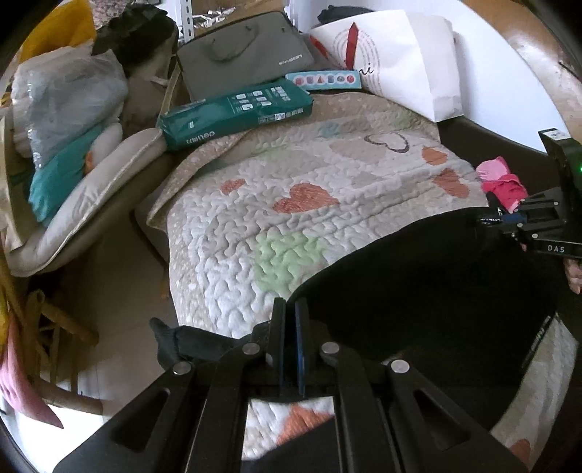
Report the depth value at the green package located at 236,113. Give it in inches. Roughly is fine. 15
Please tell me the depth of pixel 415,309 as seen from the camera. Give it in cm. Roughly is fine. 19
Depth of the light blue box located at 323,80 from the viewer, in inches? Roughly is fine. 19
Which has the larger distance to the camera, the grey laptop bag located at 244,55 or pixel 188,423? grey laptop bag located at 244,55
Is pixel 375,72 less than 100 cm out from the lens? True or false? True.
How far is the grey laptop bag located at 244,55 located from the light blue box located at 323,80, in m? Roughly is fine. 0.25
